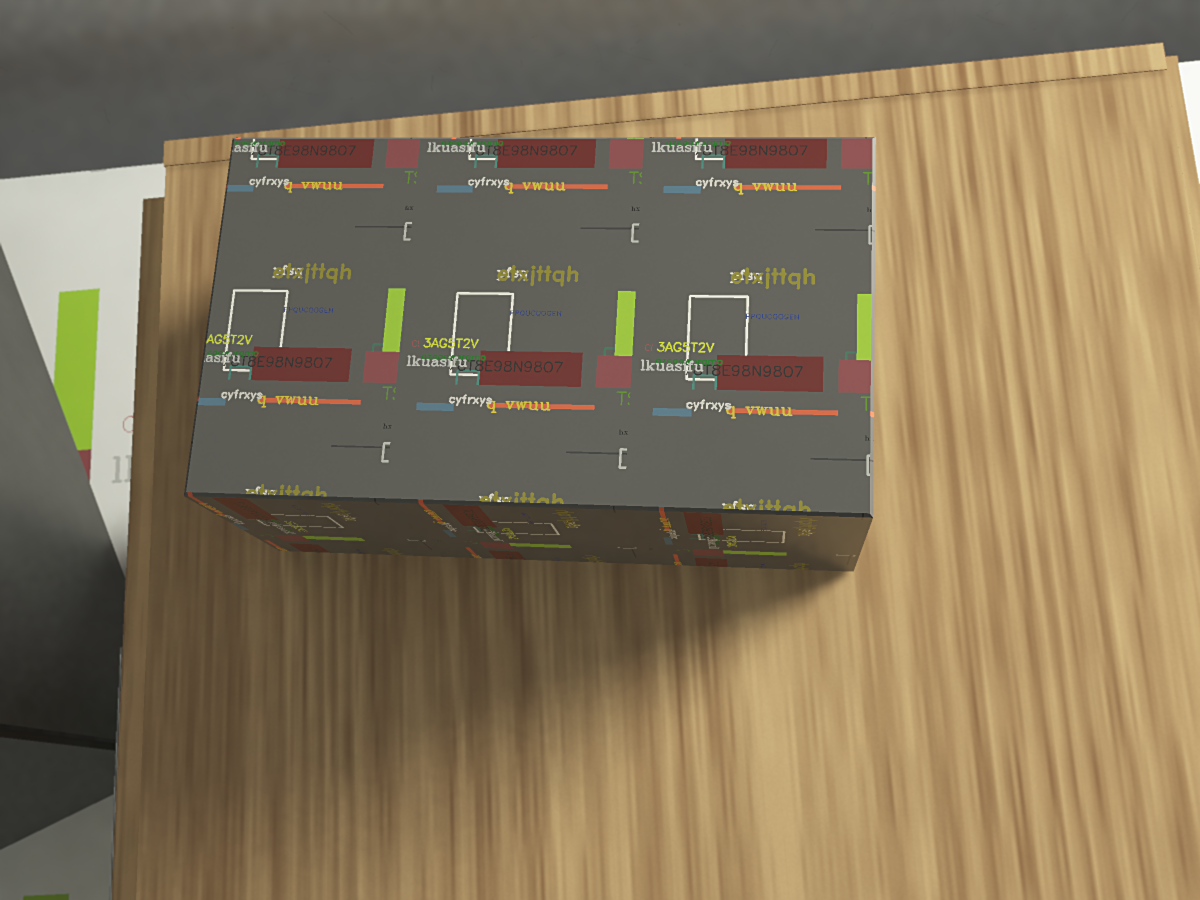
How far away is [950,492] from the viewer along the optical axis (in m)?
0.370

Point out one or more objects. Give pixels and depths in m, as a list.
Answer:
- box (545, 349): 0.320 m

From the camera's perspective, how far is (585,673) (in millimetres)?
368

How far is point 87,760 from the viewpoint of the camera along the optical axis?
63.6 cm

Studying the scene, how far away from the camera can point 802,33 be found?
2.838 feet

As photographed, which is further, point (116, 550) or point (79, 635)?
point (116, 550)

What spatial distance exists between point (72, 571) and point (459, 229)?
435 millimetres

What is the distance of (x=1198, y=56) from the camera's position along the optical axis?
91.5 centimetres

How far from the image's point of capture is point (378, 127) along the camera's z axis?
417 mm

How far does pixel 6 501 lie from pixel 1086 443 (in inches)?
19.40

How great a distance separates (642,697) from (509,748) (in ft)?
0.123

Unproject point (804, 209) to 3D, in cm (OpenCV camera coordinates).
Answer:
(4.7, -5.6, 32.2)

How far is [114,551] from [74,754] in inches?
6.35

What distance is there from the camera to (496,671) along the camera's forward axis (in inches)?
14.59

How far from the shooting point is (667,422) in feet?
1.025

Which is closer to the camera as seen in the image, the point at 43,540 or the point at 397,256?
the point at 397,256

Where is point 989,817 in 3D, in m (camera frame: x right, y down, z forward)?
(0.097, 0.092, 0.347)
